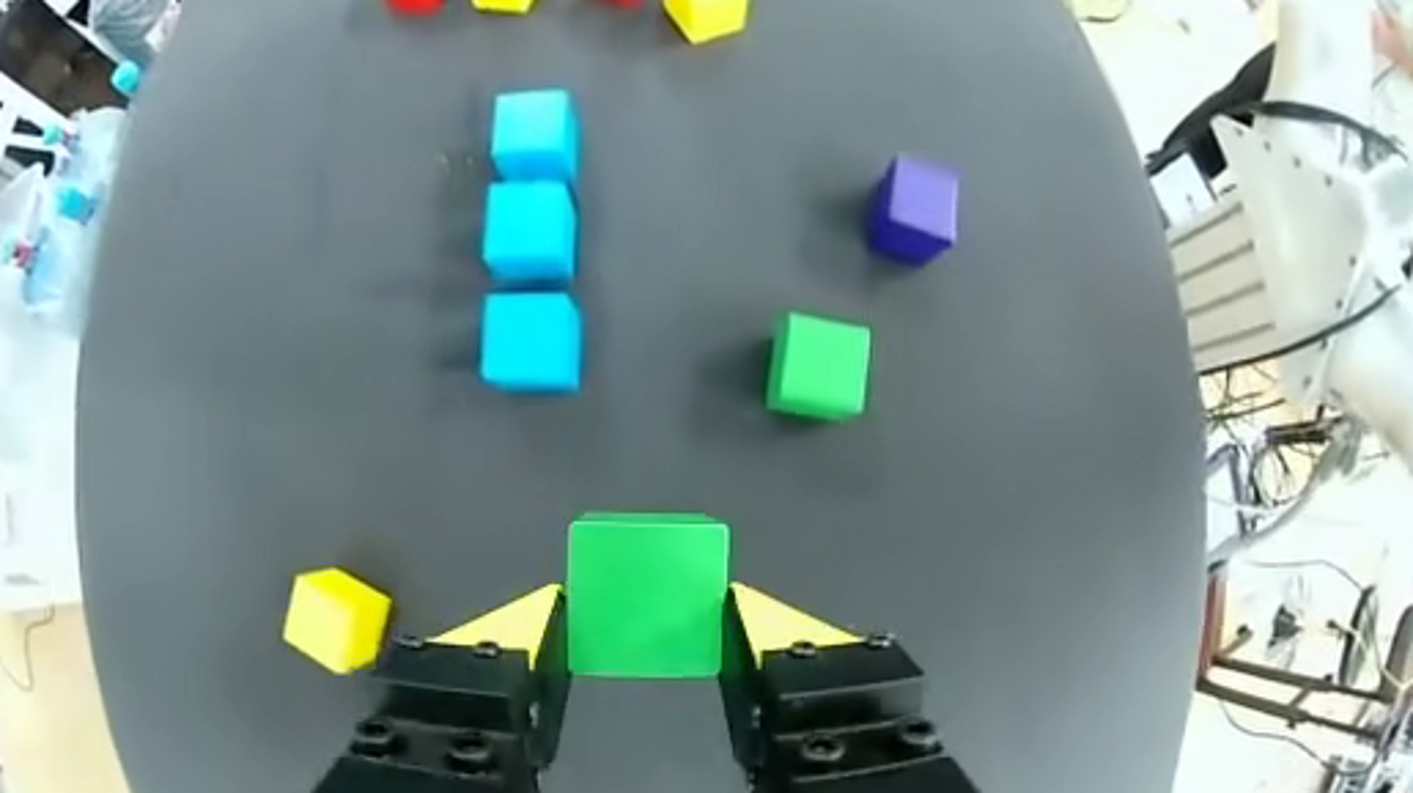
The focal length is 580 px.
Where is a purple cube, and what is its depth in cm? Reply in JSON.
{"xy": [912, 218], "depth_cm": 20.1}
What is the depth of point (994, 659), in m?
0.20
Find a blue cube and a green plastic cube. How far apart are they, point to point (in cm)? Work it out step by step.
Blue cube: at (528, 333), depth ≈ 20.0 cm
Green plastic cube: at (821, 355), depth ≈ 19.5 cm
Difference in the image plane ≈ 10.3 cm
Depth difference = 20.0 − 19.5 = 0.5 cm
Total distance = √(difference in the image plane² + depth difference²) = √(10.3² + 0.5²) = 10.3 cm
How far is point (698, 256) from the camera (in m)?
0.23
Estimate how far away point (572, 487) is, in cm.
22.1
